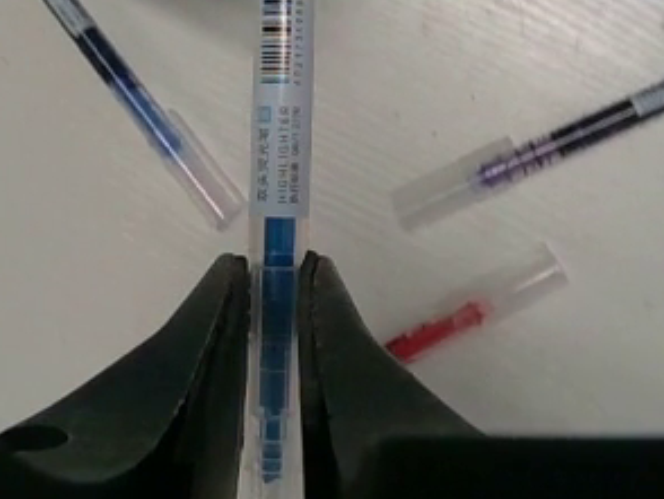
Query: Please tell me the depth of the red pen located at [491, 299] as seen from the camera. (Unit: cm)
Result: 29.9
